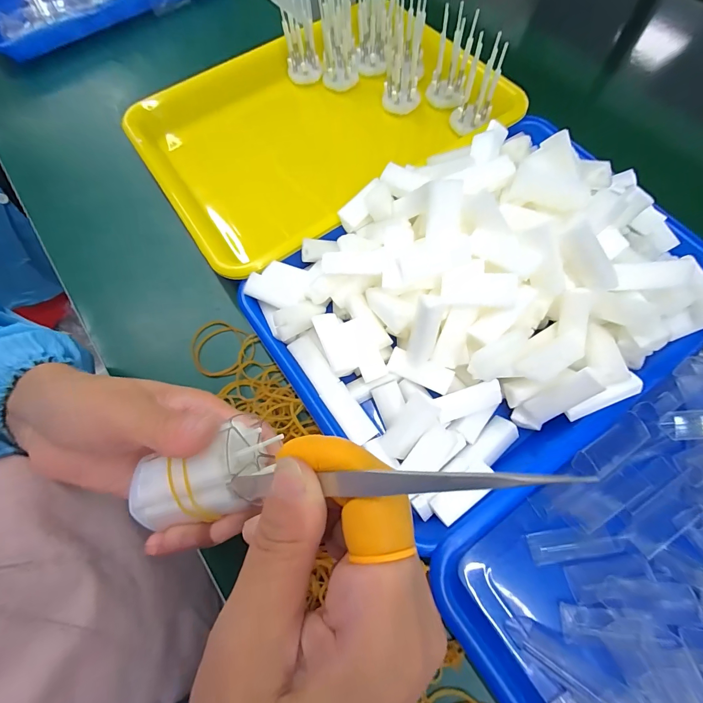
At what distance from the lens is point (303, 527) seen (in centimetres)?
10.8

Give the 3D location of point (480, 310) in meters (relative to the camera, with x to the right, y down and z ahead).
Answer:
(0.085, -0.027, 0.233)

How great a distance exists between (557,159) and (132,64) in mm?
535

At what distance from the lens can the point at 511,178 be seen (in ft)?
0.786

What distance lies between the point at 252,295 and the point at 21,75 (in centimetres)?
50.2

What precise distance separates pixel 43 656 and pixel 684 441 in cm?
37.3

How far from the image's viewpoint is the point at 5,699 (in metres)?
0.142

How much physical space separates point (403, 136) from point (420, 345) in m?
0.301

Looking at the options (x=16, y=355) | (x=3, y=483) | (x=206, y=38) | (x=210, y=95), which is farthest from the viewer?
(x=206, y=38)

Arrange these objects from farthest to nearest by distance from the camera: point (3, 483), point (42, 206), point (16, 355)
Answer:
point (42, 206), point (16, 355), point (3, 483)

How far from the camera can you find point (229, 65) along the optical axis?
1.241ft

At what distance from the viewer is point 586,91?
1155mm

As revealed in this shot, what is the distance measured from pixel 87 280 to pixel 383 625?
2.857 ft

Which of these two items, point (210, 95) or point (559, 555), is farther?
point (210, 95)

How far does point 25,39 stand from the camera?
1.484 ft

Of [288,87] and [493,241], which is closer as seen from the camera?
[493,241]

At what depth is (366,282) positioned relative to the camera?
27.0 centimetres

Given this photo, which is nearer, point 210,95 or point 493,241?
point 493,241

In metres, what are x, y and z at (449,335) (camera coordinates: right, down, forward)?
(0.066, -0.011, 0.238)

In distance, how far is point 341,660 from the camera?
0.296 feet

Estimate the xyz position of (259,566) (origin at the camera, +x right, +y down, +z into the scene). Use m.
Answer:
(-0.027, 0.063, 0.105)

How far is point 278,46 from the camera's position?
386 mm

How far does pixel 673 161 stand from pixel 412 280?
1.357 m
